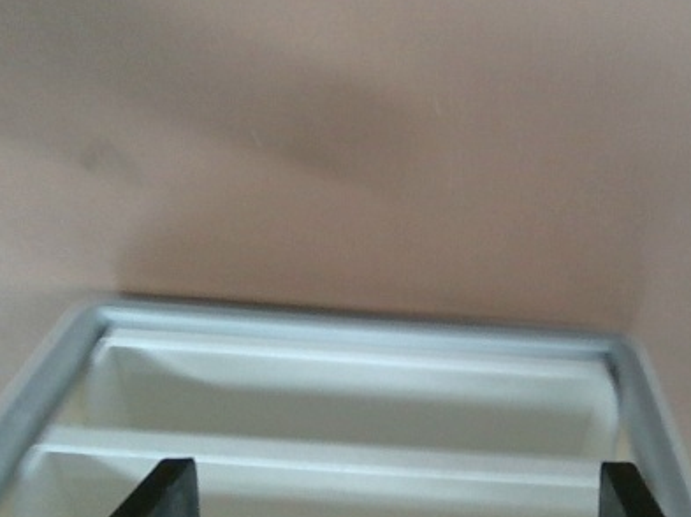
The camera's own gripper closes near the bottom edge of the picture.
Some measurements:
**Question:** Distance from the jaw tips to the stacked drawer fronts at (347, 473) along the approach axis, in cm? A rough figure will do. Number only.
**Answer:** 11

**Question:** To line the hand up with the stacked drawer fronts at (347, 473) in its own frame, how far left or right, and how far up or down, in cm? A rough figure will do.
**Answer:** 3 to the left and 4 down

